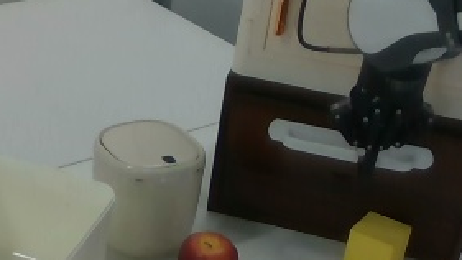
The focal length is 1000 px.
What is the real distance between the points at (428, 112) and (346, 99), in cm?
9.9
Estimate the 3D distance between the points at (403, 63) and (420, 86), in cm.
18.0
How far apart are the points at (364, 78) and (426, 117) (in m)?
0.099
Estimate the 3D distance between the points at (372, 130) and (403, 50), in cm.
26.2
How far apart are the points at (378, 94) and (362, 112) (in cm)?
4.6
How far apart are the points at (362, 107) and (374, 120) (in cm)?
2.2
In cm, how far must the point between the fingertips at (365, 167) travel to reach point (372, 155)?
2.8
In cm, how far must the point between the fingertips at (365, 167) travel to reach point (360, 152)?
3.3
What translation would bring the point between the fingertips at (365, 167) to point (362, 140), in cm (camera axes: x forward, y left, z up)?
-3.8, 1.2, 2.9
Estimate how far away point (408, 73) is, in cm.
108.8
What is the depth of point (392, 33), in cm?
90.9
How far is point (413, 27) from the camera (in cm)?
88.8
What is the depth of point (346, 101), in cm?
115.5
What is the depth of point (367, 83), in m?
1.119
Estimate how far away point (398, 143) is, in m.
1.187
